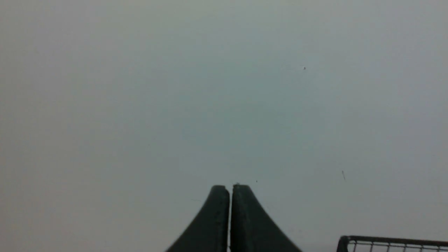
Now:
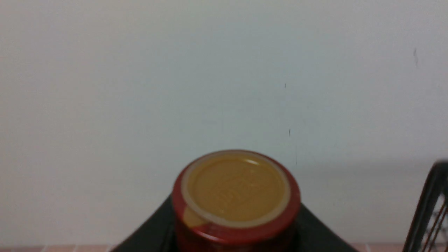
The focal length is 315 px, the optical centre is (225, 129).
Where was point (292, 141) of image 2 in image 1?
hidden
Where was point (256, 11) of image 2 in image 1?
[241, 116]
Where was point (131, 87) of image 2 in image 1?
[144, 152]
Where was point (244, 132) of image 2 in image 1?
hidden
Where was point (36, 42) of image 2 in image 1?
[85, 112]
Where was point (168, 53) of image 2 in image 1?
[177, 133]
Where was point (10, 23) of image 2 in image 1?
[70, 97]
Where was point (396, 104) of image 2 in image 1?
[328, 189]
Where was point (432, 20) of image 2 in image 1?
[350, 137]
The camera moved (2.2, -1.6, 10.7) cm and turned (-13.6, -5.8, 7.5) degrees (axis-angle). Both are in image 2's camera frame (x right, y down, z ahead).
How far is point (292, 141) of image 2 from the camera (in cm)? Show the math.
In image 1: hidden, so can't triangulate
Depth by eye ≈ 30.0 cm
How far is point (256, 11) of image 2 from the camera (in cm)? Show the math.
In image 1: (241, 116)
Lens distortion: small
Corrected for the turn = (241, 116) rotated by (13.6, 5.8, -7.5) degrees = (268, 34)
Disparity in y = 34 - 11 = 23 px
Pixels from centre = 34 - 129 = -95 px
Depth = (focal length · move down - pixels from centre · move ahead) / disparity = (315 · (-1.6) - (-95) · 10.7) / 23 = (-504 - (-1016.5)) / 23 = 512.5 / 23 = 22.3 cm
